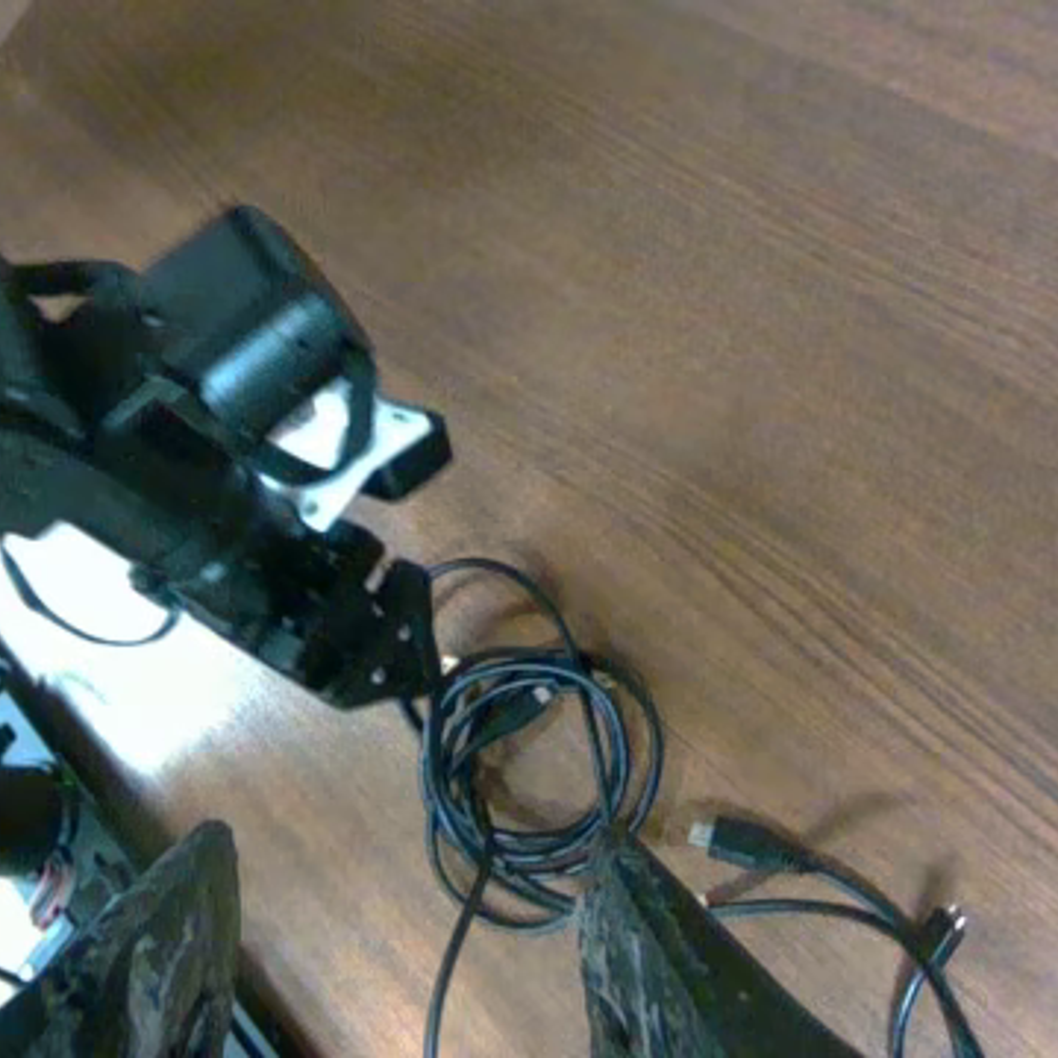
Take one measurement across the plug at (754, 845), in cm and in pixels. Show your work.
Physical size ≈ 5.5 cm
Endpoints: (689, 832), (813, 857)
Apparent size = sqrt((813 - 689)^2 + (857 - 832)^2) = 126 px
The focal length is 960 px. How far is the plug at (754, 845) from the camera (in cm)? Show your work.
Depth = focal length * physical size / apparent size = 960 * 5.5 / 126 = 41.9 cm
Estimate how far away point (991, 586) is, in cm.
43.5
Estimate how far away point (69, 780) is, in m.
0.57
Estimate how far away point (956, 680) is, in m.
0.43
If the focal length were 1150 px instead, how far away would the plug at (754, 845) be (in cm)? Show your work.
Depth = focal length * physical size / apparent size = 1150 * 5.5 / 126 = 50.2 cm
